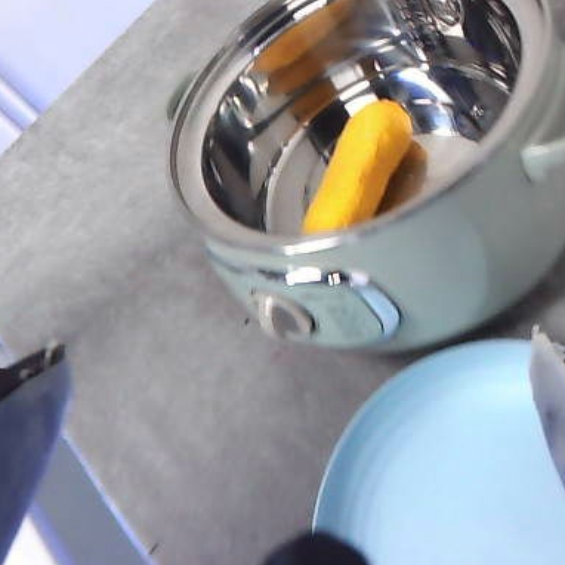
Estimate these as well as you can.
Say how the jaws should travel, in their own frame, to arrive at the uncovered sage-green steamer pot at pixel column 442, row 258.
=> Right: 6.8 cm, then down: 5.9 cm, then forward: 18.9 cm.
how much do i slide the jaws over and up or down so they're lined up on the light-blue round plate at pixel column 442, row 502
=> Right: 7.3 cm, then down: 19.0 cm.
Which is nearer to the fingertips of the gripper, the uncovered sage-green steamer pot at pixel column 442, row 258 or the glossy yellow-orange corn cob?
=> The uncovered sage-green steamer pot.
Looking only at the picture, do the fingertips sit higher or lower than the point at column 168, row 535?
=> Higher.
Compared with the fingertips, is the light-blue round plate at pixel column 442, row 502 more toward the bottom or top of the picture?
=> Bottom.
